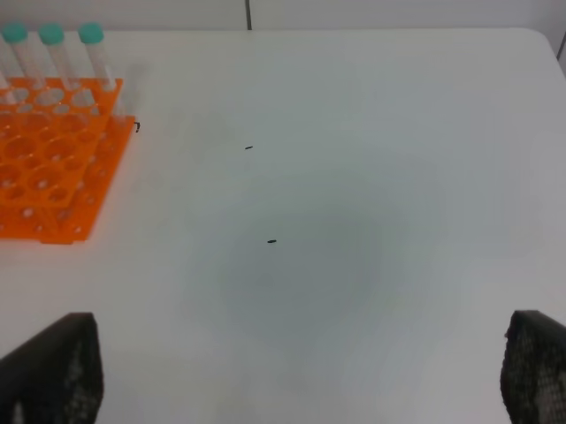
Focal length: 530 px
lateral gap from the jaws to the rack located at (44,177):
20.6 cm to the left
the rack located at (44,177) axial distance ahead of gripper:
33.9 cm
